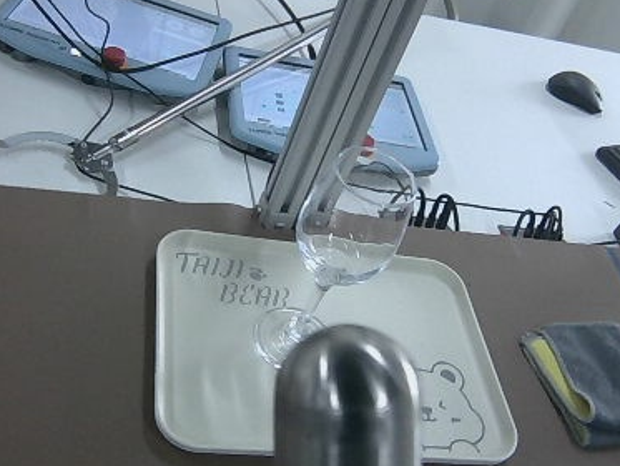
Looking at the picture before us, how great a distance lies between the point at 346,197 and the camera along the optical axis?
54.4 cm

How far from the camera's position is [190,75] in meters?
1.043

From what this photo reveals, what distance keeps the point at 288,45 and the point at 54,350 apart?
669 millimetres

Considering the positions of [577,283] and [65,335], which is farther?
[577,283]

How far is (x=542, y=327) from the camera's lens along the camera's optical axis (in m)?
0.783

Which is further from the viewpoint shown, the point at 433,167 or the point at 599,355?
the point at 433,167

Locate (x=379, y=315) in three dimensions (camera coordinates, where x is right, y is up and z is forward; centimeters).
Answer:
(6.5, -7.7, 72.3)

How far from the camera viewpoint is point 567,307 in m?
0.819

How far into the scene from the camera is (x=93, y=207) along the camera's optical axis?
707 mm

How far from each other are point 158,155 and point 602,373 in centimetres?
55.8

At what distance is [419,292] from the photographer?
761 millimetres

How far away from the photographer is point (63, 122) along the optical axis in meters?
0.940

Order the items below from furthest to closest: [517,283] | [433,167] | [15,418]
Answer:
[433,167] → [517,283] → [15,418]

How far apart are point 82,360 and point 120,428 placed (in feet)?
0.212

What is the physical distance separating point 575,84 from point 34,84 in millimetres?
930

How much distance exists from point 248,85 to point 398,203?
22.78 inches

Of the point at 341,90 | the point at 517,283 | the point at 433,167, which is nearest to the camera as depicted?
the point at 341,90

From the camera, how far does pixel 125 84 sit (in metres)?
0.999

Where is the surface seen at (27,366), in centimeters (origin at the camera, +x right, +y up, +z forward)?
(-21.0, -10.0, 57.1)

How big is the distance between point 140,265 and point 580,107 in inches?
39.14

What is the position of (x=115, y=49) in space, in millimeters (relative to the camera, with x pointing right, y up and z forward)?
(-255, 241, 1003)

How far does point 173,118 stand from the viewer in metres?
0.975

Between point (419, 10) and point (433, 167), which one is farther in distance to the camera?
point (433, 167)
